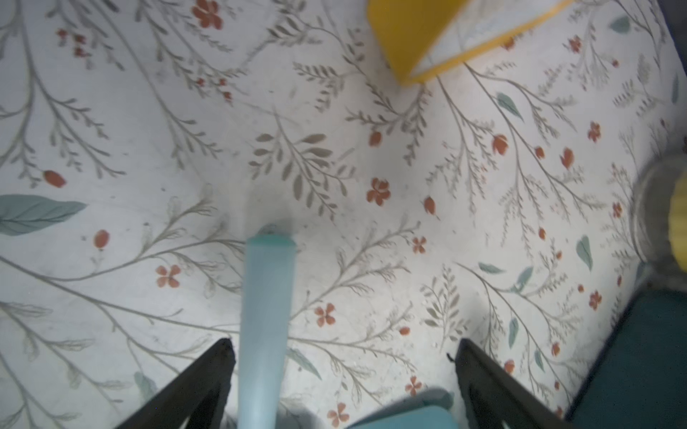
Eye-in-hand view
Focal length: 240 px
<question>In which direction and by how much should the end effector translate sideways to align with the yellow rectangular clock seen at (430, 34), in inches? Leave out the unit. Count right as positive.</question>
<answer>1.5</answer>
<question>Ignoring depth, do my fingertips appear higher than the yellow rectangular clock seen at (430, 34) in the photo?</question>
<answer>no</answer>
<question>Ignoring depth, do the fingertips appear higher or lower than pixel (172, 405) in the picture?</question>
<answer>higher</answer>
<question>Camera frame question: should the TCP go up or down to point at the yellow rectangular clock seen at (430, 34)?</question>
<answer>up</answer>
